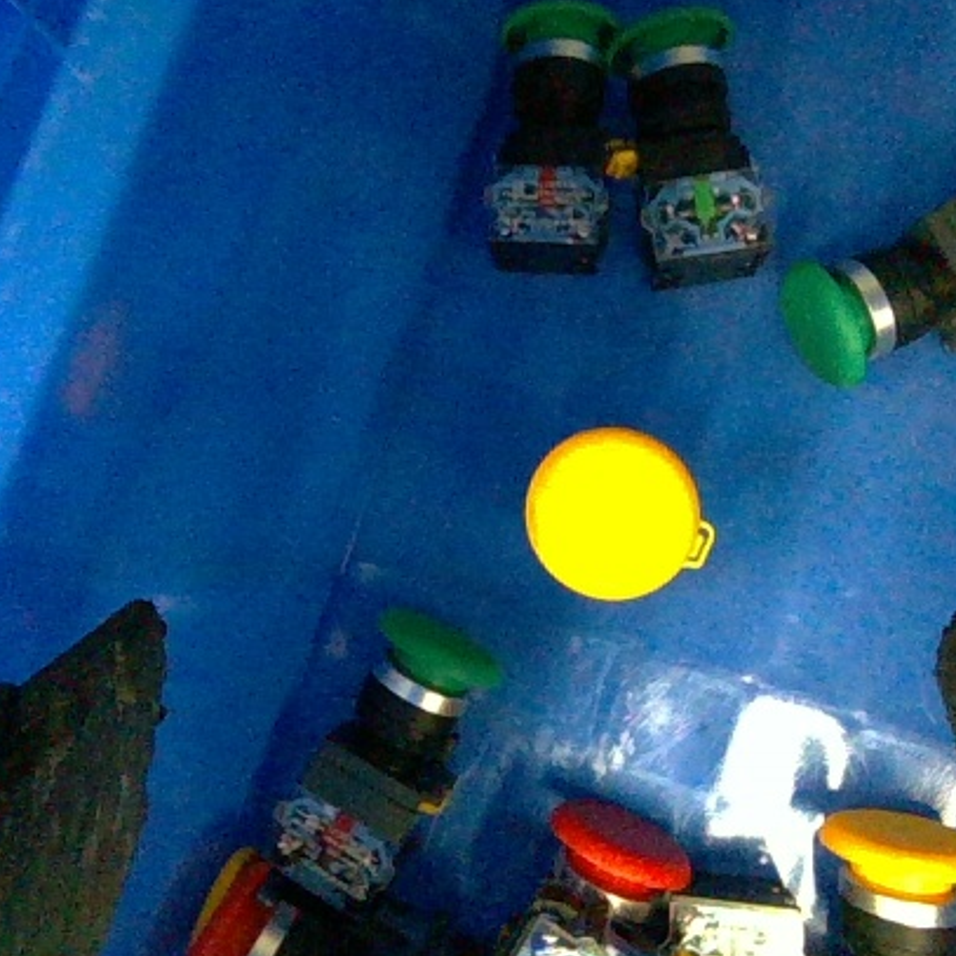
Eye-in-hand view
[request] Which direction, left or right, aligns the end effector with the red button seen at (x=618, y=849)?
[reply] Right
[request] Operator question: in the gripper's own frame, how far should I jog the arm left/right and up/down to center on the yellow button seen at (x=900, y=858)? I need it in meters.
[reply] Right 0.099 meters, down 0.134 meters
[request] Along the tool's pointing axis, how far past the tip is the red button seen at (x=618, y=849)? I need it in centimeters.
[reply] Around 7.1 centimeters
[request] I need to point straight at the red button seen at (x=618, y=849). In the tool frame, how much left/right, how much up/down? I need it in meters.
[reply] Right 0.033 meters, down 0.139 meters
